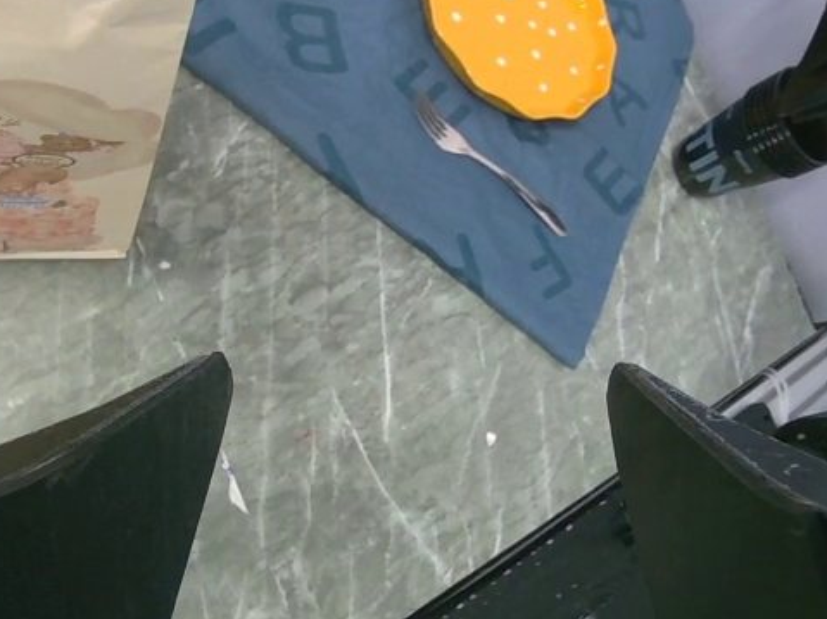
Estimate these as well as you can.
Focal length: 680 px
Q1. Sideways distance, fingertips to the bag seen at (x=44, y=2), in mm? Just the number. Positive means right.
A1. -92

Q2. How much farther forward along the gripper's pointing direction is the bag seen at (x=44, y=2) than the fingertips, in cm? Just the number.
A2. 7.6

